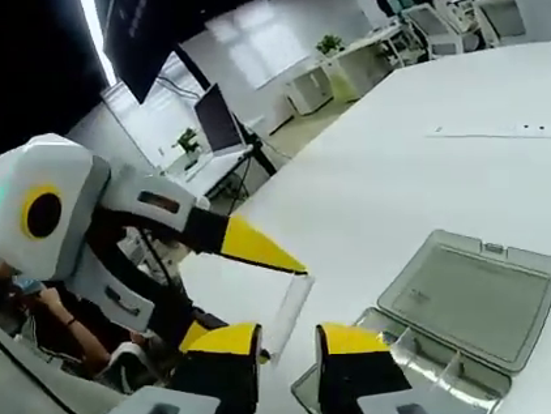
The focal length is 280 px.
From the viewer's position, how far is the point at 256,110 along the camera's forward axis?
4.627 meters

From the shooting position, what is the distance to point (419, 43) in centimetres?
329.6

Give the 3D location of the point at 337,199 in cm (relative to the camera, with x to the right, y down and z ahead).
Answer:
(12.3, -1.5, 53.8)

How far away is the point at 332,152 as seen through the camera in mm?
744

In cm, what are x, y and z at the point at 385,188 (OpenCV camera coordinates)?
(19.7, -3.2, 46.4)

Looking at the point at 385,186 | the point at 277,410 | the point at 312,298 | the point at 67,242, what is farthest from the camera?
the point at 385,186

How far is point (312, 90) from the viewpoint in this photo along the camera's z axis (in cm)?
449.2

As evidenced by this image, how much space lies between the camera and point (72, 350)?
67.3 cm

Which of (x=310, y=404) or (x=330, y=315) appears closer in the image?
(x=310, y=404)

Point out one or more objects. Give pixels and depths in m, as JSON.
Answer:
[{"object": "white table", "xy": [466, 171], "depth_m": 0.355}, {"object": "box", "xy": [414, 361], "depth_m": 0.211}]

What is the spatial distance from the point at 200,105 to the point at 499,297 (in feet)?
3.520

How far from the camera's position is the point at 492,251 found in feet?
0.706

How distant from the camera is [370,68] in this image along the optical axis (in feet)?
11.953

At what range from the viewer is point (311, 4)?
4382 mm

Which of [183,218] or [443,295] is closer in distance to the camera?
[183,218]

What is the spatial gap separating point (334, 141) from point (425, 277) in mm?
605

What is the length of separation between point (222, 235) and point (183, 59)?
962 millimetres

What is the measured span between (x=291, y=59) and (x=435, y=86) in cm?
456.7
